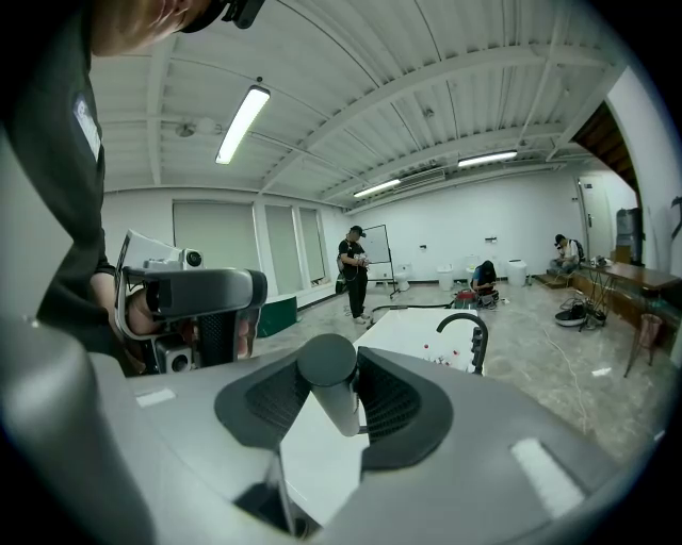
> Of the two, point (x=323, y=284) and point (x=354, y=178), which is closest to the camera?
point (x=354, y=178)
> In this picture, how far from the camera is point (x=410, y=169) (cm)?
approximately 337cm
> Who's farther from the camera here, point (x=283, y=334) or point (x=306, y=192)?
point (x=306, y=192)
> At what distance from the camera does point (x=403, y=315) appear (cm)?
approximately 144cm
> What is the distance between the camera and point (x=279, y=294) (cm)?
approximately 372cm
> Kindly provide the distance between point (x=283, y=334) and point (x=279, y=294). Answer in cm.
approximately 127cm
